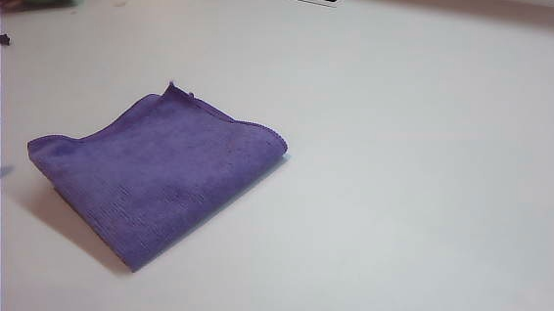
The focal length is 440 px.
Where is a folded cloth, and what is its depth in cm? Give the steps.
Pixel: (158, 164)
Endpoints: (76, 211), (215, 108)
Size in the image = sqrt((215 - 76)^2 + (211 - 108)^2) = 173 px
Real size ≈ 15.5 cm
Distance from the camera = focal length * real size / size in the image = 440 * 15.5 / 173 = 39.4 cm
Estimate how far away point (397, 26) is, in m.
0.588
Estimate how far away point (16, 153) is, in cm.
42.3
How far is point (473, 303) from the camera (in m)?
0.270
